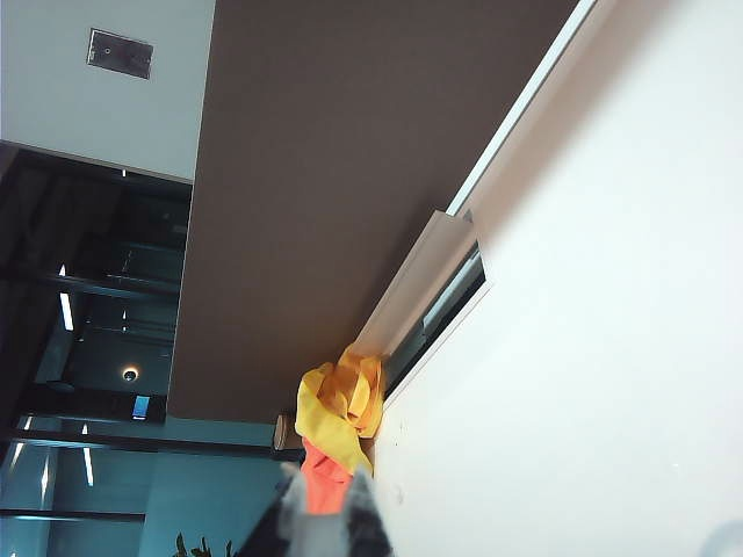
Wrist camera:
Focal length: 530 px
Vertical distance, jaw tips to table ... 28.4 cm
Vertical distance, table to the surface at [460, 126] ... 6.7 cm
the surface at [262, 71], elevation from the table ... 28.9 cm
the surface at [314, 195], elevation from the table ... 19.8 cm
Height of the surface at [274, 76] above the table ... 27.7 cm
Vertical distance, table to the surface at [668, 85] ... 0.0 cm
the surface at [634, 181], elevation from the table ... 0.0 cm
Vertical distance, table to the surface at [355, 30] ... 21.3 cm
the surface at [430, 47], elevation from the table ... 13.7 cm
